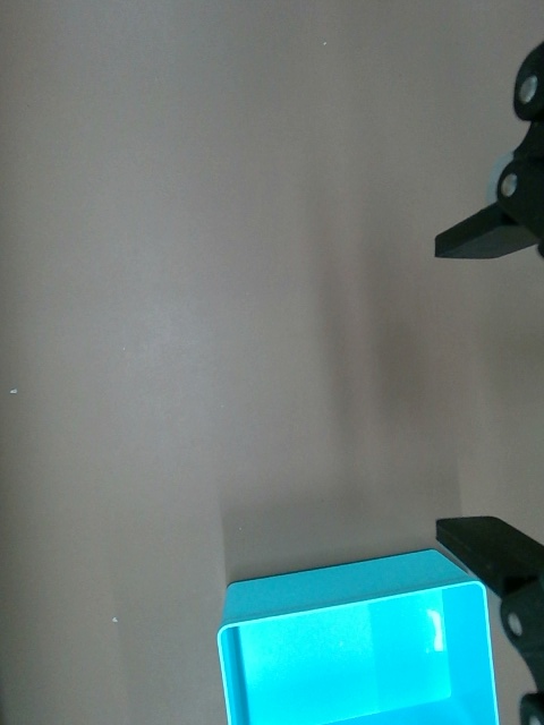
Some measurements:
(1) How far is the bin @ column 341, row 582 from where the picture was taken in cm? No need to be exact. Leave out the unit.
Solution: 55
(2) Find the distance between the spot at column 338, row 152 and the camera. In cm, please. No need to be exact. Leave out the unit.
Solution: 59
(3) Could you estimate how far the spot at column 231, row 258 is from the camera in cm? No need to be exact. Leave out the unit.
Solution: 57
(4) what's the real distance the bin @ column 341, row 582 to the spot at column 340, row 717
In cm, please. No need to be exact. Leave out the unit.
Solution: 23
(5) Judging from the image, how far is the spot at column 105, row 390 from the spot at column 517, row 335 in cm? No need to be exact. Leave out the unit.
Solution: 57
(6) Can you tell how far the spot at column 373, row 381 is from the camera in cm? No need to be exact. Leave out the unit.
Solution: 60
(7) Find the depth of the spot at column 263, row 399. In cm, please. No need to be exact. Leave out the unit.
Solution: 59
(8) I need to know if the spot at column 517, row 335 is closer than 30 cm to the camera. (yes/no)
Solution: No.
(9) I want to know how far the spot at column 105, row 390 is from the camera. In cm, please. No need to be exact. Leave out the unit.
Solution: 56
